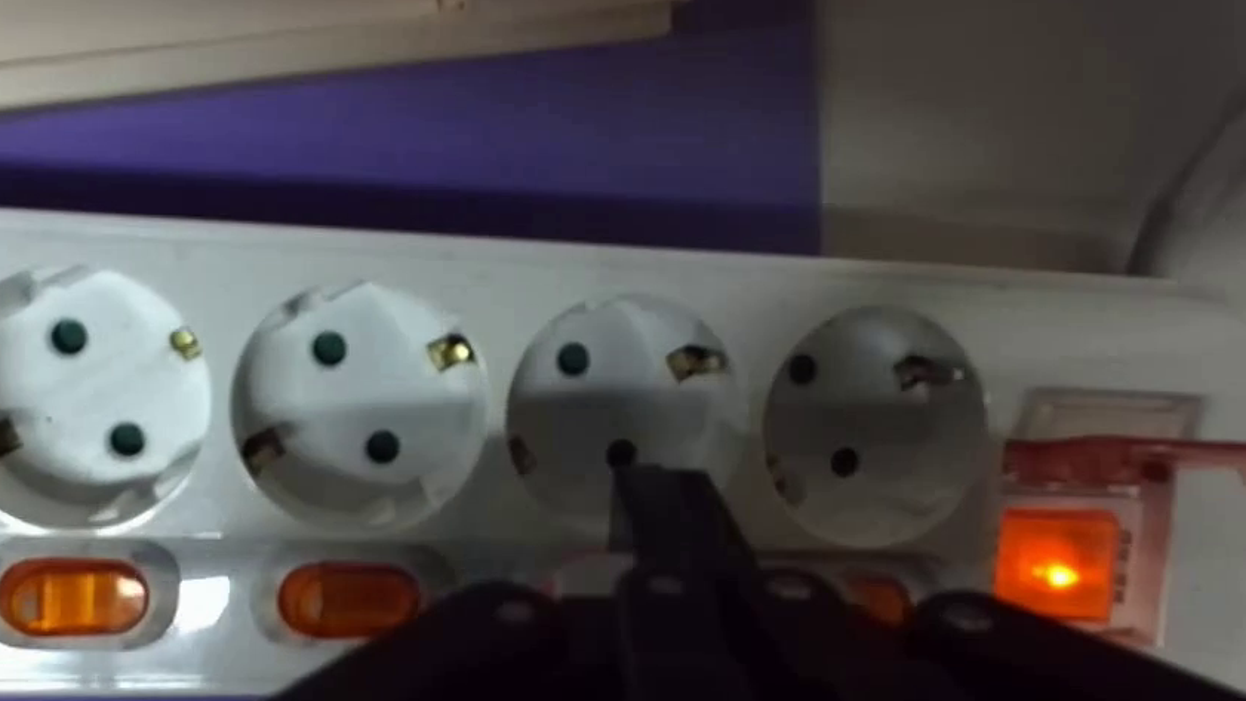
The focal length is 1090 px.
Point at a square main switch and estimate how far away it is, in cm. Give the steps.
Location: (1060, 568)
Endpoints: (995, 557), (1123, 570)
Size in pixels = √((1123 − 995)² + (570 − 557)²) = 129 px
Physical size ≈ 2.3 cm
Distance = focal length × physical size ÷ size in pixels = 1090 × 2.3 ÷ 129 = 19.4 cm
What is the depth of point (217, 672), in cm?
17.1
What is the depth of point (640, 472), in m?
0.165
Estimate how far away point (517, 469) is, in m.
0.174
